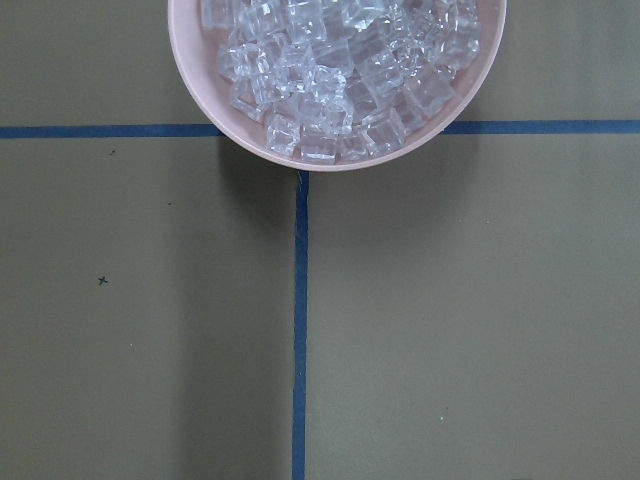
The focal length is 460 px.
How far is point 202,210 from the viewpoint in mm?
379

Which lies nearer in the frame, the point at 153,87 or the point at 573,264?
the point at 573,264

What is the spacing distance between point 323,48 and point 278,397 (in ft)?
0.870

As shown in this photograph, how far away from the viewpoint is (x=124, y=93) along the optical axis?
1.266 ft

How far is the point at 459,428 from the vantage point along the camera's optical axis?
1.184ft

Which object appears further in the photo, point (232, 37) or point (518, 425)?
point (518, 425)

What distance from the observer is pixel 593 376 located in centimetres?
35.3

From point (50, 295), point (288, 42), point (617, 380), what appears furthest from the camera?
point (50, 295)

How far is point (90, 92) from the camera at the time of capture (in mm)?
388

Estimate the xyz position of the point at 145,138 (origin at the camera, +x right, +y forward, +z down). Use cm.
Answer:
(-14.6, 38.4, -8.3)

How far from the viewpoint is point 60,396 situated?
0.389 meters

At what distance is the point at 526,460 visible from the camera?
0.357 metres

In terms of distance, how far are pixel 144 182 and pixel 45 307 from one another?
0.136m

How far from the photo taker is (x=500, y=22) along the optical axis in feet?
0.874

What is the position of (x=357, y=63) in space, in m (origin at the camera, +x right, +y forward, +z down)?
(0.024, 0.306, -0.116)

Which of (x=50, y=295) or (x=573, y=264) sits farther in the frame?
(x=50, y=295)

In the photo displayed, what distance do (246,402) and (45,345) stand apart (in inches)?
7.02

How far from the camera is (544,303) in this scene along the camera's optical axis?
14.03 inches

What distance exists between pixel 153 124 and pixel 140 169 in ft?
0.128

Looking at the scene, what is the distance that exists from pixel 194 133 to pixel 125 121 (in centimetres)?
6.0

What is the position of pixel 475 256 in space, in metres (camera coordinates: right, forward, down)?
(0.120, 0.361, 0.014)

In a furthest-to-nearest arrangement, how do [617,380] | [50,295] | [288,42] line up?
[50,295] → [617,380] → [288,42]

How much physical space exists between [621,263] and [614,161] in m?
0.078
